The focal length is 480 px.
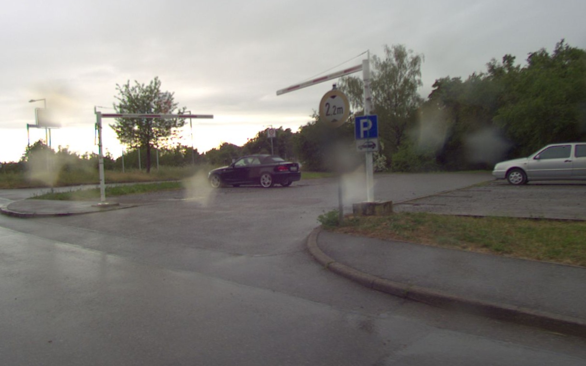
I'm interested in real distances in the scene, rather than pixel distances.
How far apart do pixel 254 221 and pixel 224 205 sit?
3.01 m

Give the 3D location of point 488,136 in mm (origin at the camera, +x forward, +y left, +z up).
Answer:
(37228, -14385, 3385)

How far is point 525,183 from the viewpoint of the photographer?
1756cm

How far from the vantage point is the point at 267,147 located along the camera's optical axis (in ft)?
246

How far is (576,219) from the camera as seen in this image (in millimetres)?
7173

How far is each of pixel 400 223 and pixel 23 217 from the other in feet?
29.0

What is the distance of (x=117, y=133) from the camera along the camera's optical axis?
35403 mm

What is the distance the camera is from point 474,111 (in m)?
31.7

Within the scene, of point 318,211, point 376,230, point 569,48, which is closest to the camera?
point 376,230

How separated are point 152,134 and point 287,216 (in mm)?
26892

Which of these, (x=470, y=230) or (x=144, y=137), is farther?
(x=144, y=137)

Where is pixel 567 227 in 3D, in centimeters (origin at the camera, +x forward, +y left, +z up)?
(698, -369, -57)

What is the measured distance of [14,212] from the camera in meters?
11.6

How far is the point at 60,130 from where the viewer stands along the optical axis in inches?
639

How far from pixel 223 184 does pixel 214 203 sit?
850cm

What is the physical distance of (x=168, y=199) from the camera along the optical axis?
1475 centimetres

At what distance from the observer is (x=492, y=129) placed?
121 ft

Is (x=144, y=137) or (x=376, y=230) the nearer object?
(x=376, y=230)

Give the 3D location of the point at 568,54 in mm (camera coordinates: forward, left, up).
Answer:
(29295, -15858, 7249)

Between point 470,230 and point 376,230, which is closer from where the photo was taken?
point 470,230

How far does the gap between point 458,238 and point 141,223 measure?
5907 mm

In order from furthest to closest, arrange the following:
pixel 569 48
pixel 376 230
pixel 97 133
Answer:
pixel 569 48 > pixel 97 133 > pixel 376 230

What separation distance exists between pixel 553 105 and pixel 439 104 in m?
15.8
